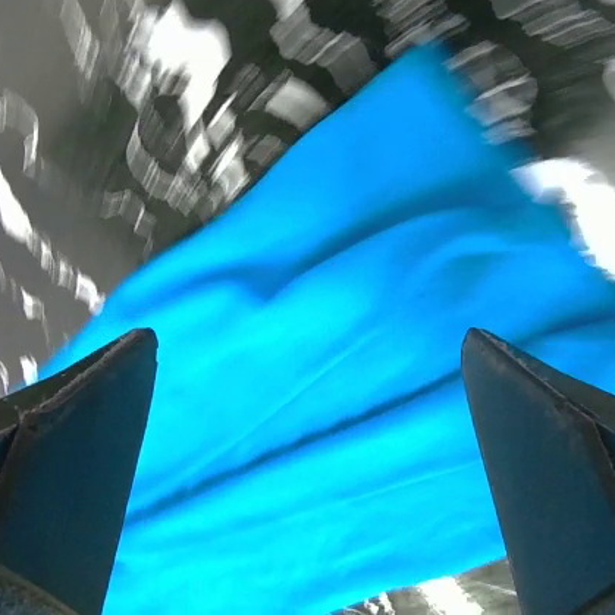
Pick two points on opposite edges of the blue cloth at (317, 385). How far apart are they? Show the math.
Physical span ≈ 20.5 cm
Edges: (197, 235), (464, 570)
Span in the image = √((464 − 197)² + (570 − 235)²) = 428 px
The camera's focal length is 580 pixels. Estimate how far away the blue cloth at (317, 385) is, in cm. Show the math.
Distance = focal length × physical span ÷ span in the image = 580 × 20.5 ÷ 428 = 27.8 cm
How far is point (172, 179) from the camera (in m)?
0.242
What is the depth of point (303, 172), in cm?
22.2
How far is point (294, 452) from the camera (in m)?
0.280
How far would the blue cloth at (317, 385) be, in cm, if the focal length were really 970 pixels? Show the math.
Distance = focal length × physical span ÷ span in the image = 970 × 20.5 ÷ 428 = 46.5 cm
